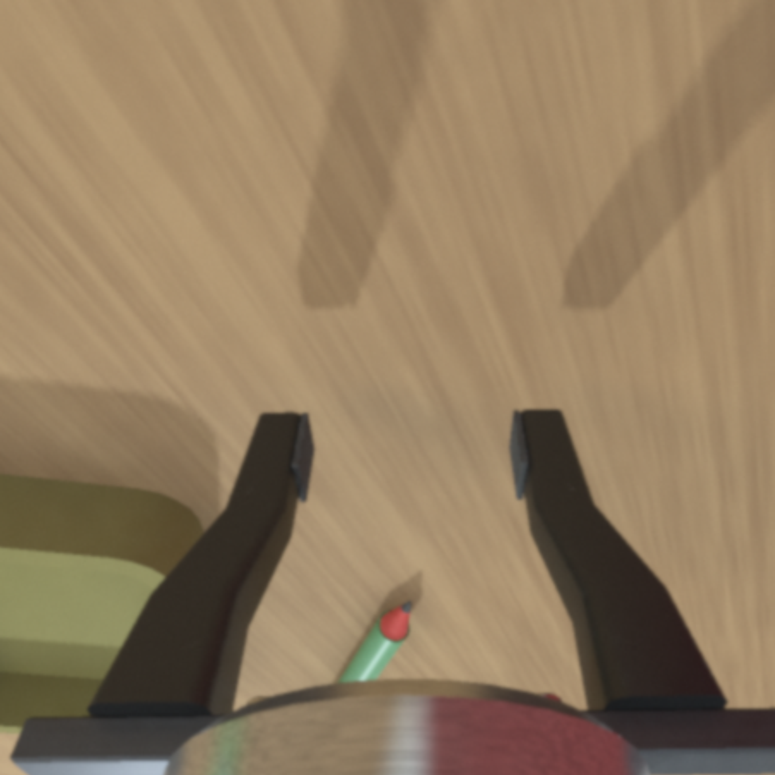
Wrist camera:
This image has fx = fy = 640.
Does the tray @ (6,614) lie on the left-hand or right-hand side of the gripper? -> left
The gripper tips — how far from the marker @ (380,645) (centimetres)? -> 11.3
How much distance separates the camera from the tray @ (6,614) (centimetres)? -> 22.1
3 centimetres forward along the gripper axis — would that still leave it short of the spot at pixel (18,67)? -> no
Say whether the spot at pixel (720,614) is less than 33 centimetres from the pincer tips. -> yes
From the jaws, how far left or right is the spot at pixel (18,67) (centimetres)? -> 6.4 left
